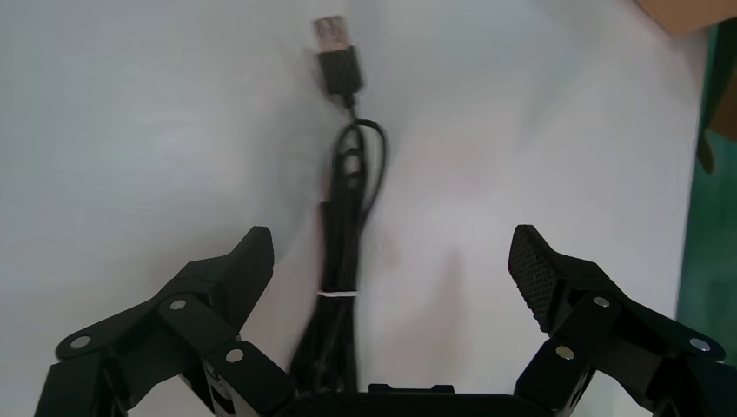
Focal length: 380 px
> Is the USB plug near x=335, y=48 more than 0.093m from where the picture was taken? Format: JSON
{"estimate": true}
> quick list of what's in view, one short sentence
A bundled black USB cable on a white surface, two black gripper fingers, and some brown pieces and a green area at the right edge.
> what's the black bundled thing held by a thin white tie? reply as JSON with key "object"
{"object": "USB cable"}
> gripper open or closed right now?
open
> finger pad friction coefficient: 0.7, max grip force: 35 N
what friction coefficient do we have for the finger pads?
0.7
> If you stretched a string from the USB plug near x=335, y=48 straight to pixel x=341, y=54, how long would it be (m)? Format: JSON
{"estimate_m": 0.006}
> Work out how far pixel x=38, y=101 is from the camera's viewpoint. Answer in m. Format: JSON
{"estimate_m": 0.155}
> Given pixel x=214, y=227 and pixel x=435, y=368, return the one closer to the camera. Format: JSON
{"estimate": "pixel x=214, y=227"}
